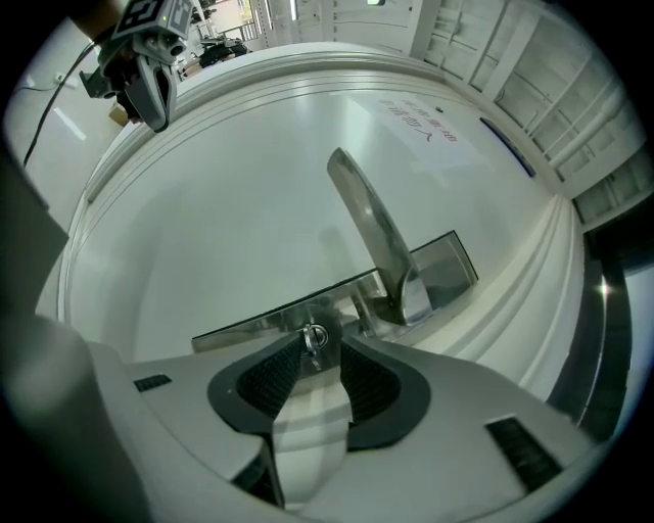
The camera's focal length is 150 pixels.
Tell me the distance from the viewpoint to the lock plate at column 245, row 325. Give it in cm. Estimated at 13.4 cm.
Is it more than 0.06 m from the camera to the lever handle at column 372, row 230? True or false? True.
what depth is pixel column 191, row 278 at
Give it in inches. 5.8 in.
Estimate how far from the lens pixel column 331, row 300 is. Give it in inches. Approximately 5.5 in.
